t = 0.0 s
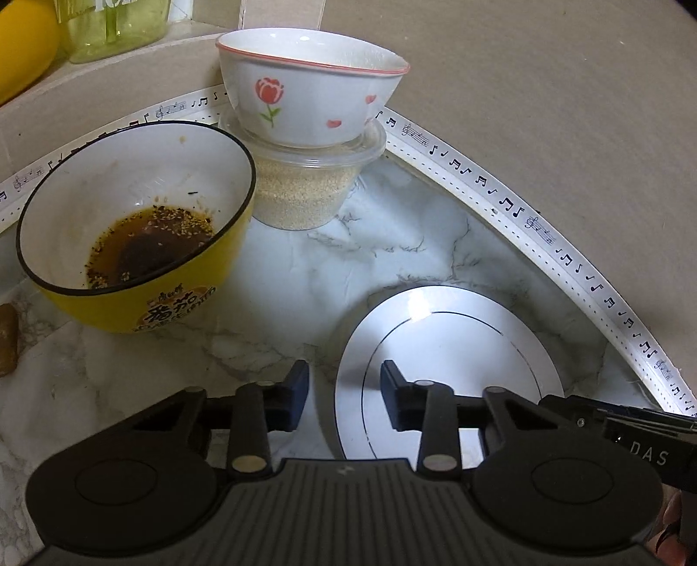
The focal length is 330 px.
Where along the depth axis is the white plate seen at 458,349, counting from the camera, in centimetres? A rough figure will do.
20 centimeters.

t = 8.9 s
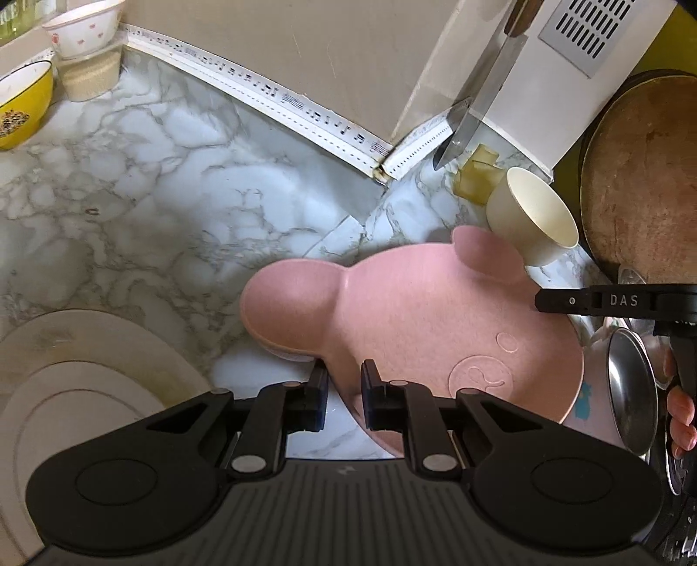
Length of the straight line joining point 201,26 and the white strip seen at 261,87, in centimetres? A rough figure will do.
11 centimeters.

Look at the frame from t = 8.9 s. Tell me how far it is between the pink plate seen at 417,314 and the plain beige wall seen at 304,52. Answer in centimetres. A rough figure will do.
21 centimeters.

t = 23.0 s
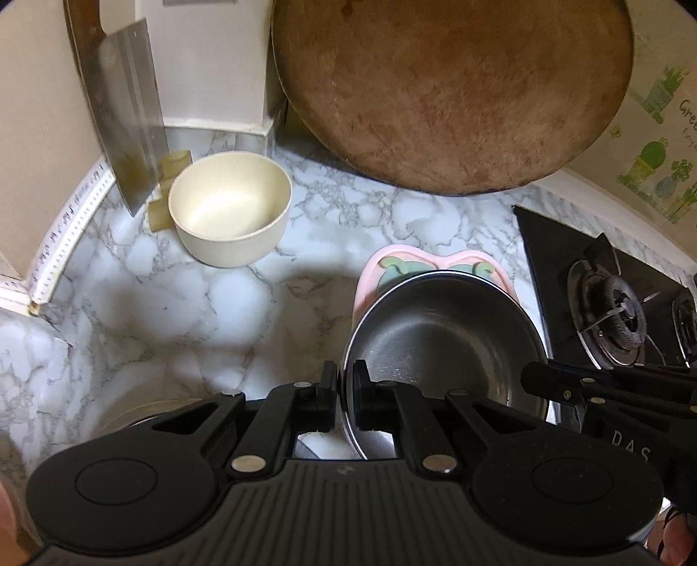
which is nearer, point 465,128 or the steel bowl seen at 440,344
The steel bowl seen at 440,344.

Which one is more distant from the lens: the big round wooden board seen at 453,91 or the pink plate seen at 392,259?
The big round wooden board.

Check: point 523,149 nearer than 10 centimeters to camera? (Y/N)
N.

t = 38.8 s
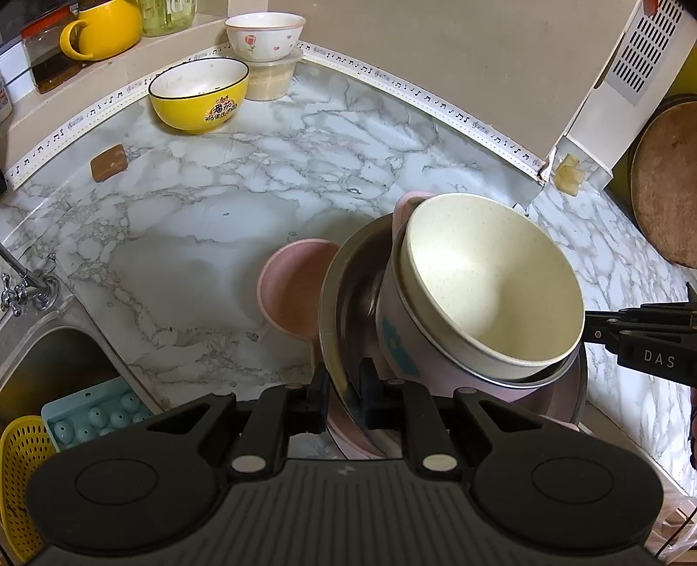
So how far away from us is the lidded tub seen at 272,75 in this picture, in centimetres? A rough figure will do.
39 centimeters.

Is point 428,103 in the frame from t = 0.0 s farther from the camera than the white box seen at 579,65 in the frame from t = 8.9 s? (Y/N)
N.

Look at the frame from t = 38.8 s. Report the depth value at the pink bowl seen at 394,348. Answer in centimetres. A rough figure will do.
15 centimeters.

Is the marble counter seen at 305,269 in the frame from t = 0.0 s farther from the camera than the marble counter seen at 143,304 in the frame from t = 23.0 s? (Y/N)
N.

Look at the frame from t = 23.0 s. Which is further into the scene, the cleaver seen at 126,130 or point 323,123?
Point 323,123.

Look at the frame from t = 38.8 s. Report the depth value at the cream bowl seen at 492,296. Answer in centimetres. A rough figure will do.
18 centimeters.

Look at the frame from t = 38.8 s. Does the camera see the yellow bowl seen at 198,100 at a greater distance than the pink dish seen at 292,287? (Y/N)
Y.

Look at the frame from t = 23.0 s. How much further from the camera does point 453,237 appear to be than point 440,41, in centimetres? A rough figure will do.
16 centimeters.

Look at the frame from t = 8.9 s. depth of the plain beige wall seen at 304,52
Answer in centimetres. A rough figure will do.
20 centimeters.

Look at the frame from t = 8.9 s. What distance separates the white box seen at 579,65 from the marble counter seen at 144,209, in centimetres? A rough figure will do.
49 centimeters.

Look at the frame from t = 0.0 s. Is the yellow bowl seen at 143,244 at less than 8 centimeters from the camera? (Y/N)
N.

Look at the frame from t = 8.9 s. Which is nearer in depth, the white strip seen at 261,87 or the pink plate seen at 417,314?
The pink plate.

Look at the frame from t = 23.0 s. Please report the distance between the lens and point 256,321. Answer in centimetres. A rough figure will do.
27 centimeters.

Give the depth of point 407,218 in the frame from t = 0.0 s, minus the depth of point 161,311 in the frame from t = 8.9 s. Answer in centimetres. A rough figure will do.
6 centimeters.

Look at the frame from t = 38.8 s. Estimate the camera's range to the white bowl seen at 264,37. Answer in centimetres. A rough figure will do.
32 centimeters.

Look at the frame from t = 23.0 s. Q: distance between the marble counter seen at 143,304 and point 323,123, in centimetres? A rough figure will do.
26 centimeters.

